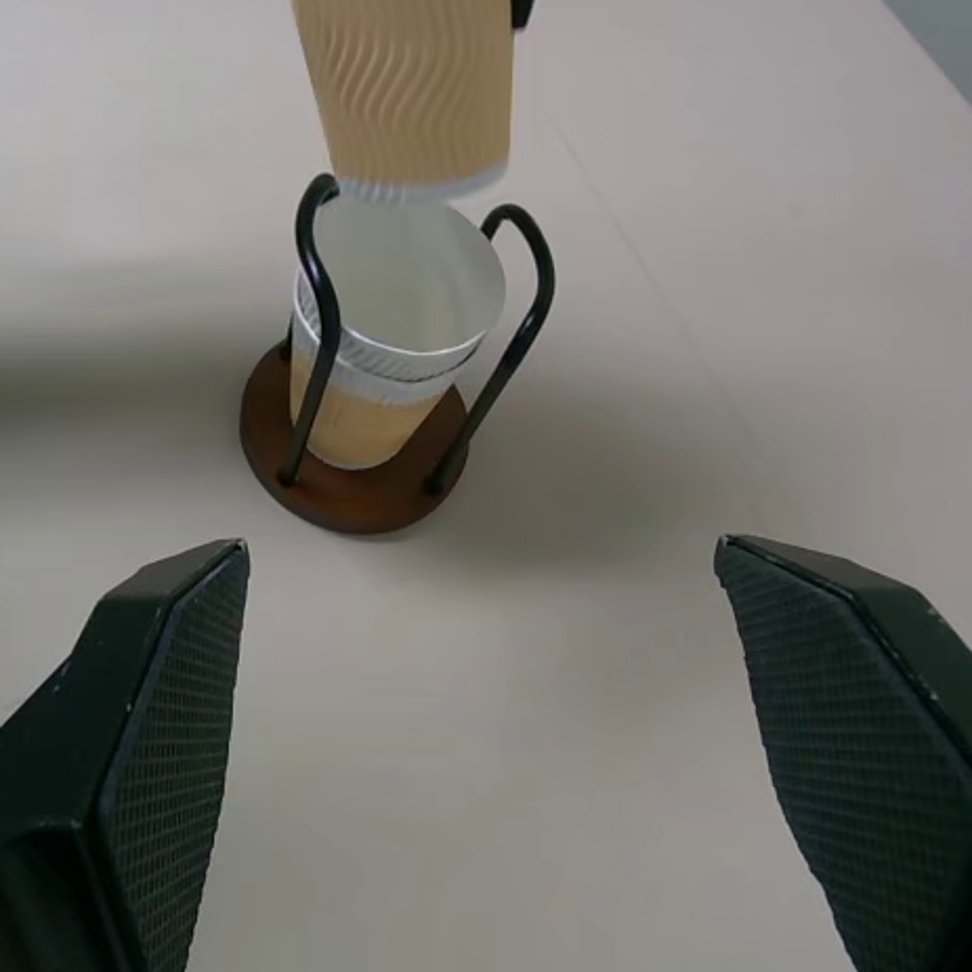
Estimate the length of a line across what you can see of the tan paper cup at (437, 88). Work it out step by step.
Physical size ≈ 5.6 cm
Edges: (313, 88), (511, 88)
Size in pixels = 511 - 313 = 198 px
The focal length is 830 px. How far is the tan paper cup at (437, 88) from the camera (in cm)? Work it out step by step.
Distance from the camera = focal length * physical size / size in pixels = 830 * 5.6 / 198 = 23.5 cm
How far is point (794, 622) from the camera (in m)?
0.086
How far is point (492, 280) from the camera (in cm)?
28.6
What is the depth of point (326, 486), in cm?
35.1
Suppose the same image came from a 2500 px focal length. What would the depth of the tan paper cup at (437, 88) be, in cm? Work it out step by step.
Distance from the camera = focal length * physical size / size in pixels = 2500 * 5.6 / 198 = 70.7 cm
